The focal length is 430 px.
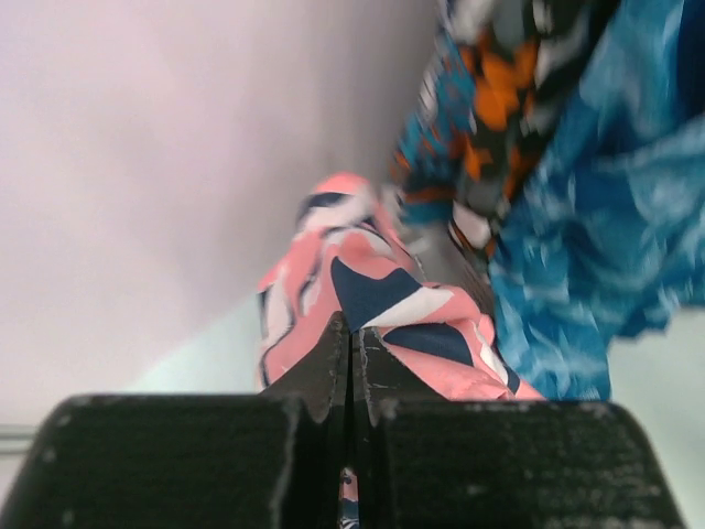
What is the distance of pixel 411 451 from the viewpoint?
0.106 ft

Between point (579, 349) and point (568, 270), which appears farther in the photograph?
point (579, 349)

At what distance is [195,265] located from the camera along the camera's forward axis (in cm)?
52.5

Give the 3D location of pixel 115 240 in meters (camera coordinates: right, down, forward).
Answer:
(-0.244, -0.027, 0.431)

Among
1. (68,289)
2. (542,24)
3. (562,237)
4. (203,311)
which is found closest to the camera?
(542,24)

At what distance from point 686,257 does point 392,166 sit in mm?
284

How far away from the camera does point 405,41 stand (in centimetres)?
43.7

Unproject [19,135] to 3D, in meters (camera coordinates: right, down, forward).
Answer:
(-0.247, -0.097, 0.312)

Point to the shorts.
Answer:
(380, 292)

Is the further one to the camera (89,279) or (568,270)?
(89,279)

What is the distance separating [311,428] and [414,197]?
1.181 feet

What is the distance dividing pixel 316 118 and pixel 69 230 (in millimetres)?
262

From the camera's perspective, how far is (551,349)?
0.365 metres

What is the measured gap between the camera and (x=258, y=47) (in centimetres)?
36.1

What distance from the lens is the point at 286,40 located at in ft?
1.213

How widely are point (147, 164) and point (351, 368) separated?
14.47 inches

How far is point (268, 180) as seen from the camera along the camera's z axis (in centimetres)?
48.3

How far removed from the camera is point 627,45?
159mm
